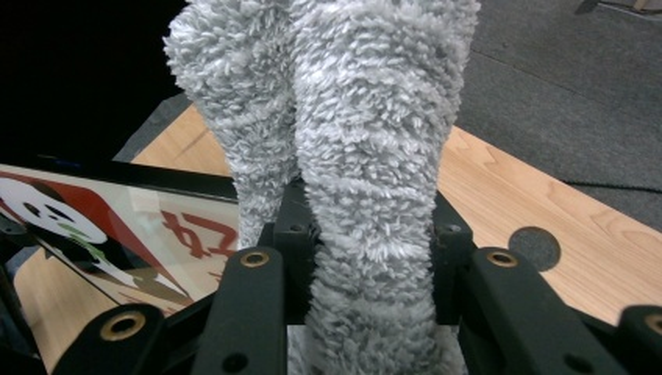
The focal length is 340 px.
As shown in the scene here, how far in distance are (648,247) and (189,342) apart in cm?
43.4

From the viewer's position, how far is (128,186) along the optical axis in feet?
0.577

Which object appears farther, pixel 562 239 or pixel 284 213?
pixel 562 239

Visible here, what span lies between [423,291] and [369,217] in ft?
0.067

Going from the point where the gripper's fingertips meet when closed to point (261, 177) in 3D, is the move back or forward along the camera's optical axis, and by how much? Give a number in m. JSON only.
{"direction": "back", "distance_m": 0.019}

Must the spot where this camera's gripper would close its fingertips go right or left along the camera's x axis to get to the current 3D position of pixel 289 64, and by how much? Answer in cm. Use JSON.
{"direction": "left", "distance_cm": 1.9}

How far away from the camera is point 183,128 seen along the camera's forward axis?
22.54 inches

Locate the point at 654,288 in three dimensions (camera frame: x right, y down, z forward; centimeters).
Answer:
(30.5, 9.5, 31.7)

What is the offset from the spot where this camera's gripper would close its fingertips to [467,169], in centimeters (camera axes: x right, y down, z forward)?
(16.0, -2.8, 30.3)

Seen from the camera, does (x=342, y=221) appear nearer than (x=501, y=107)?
Yes

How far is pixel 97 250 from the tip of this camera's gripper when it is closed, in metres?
0.225

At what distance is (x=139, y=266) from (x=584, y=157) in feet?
3.948

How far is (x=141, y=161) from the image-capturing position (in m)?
0.561

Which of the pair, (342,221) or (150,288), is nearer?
(342,221)

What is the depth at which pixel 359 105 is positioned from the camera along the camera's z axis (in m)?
0.073

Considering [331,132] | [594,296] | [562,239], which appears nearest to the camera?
[331,132]

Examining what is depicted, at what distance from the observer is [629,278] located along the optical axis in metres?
0.325

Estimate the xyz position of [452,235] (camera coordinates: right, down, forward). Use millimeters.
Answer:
(27, 11, 75)

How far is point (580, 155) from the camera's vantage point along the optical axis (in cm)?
102.4

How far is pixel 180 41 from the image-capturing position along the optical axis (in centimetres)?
8.2

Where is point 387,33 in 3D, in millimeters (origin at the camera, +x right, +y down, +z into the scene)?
(12, -33, 72)

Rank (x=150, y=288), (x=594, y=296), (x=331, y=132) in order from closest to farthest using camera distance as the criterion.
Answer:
(x=331, y=132) < (x=150, y=288) < (x=594, y=296)

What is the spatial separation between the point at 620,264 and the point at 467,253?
36.7 cm

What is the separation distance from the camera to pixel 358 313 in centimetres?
7.6

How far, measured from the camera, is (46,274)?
0.516 meters

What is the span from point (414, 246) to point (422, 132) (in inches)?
1.01

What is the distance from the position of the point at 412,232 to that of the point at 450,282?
0.57 inches
